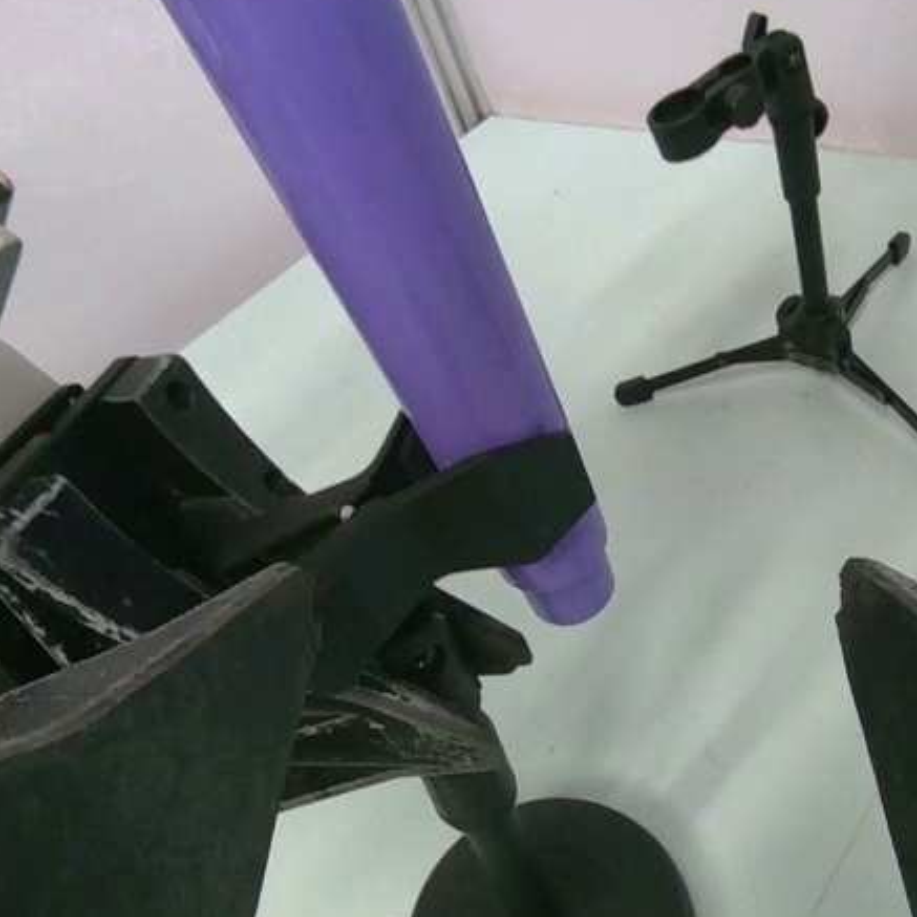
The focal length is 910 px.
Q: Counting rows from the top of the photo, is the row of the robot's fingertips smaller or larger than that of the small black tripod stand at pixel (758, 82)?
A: larger
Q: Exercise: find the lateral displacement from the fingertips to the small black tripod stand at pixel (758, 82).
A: right 3.1 in
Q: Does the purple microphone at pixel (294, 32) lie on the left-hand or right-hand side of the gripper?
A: left
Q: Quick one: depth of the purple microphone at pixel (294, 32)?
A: 5.3 in
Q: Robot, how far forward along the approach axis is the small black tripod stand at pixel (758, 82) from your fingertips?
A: 11.7 in
